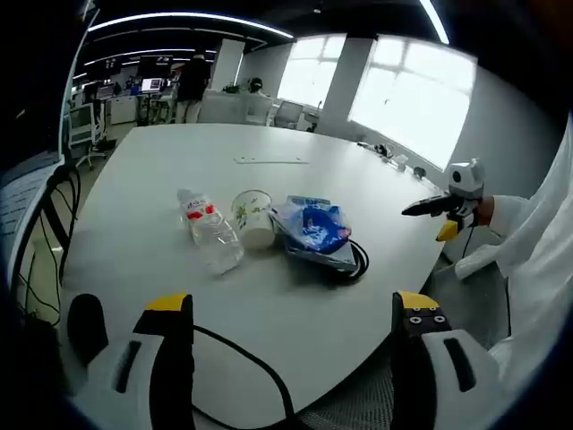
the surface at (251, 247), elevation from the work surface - 0 mm.
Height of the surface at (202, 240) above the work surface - 26 mm.
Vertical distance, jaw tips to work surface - 116 mm.
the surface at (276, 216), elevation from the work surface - 59 mm.
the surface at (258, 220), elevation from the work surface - 51 mm.
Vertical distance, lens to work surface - 225 mm.
